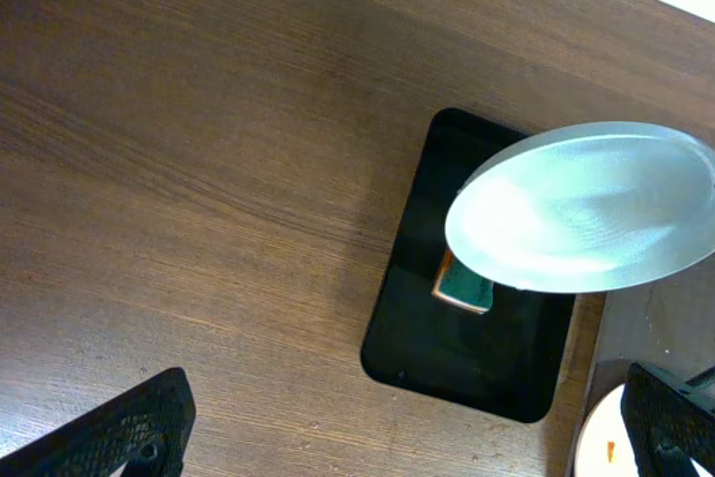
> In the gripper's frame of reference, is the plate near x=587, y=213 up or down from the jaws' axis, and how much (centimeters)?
4.8 down
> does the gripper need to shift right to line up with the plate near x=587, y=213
yes
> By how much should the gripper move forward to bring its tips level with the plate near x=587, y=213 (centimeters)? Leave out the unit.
20.9
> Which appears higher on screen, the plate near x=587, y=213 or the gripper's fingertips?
the plate near x=587, y=213
